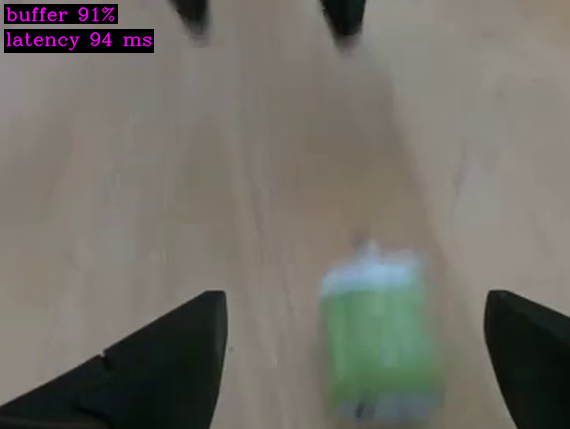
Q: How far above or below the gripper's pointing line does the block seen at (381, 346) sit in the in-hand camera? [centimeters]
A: Down by 1.9 cm
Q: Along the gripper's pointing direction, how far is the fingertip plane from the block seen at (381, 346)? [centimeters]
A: 1.5 cm
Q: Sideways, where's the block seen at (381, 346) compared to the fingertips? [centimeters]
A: Right by 0.9 cm
